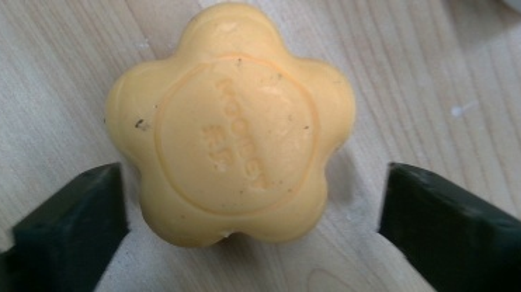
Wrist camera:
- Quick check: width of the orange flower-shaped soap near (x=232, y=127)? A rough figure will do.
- approximately 55 mm
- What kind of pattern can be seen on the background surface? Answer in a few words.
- light wood grain
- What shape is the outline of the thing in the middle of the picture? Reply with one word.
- Flower
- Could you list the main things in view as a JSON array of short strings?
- ["yellow-orange flower-shaped soap", "light wooden surface", "two dark gripper fingers"]
